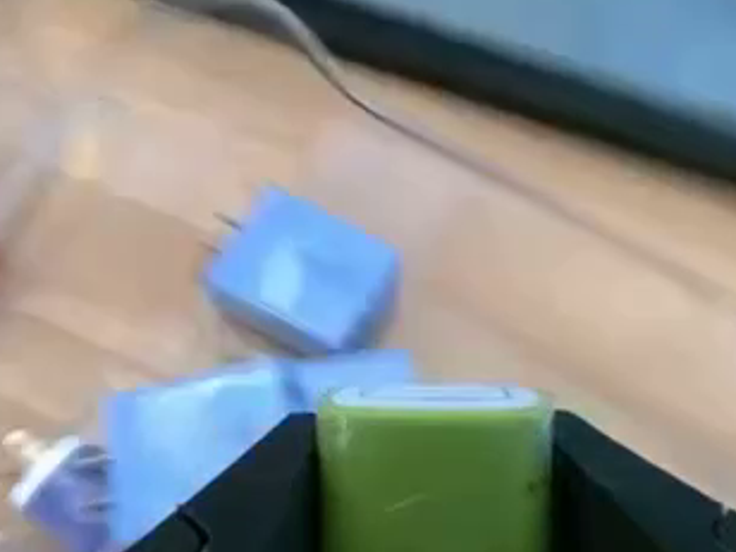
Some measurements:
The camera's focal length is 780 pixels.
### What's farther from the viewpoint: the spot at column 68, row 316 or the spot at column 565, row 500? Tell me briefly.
the spot at column 68, row 316

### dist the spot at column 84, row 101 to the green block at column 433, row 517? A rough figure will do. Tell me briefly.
Roughly 12 in.

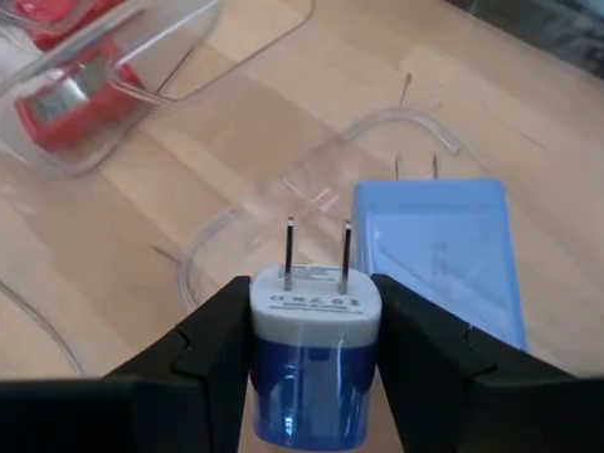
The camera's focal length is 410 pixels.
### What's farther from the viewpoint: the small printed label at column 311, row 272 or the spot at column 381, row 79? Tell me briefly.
the spot at column 381, row 79

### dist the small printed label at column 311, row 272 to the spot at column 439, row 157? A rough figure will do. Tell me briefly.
Roughly 5 in.

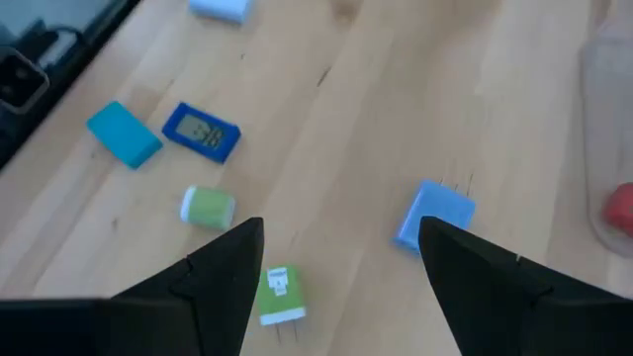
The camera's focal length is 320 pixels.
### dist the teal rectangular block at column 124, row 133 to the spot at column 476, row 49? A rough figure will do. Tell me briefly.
Roughly 14 in.

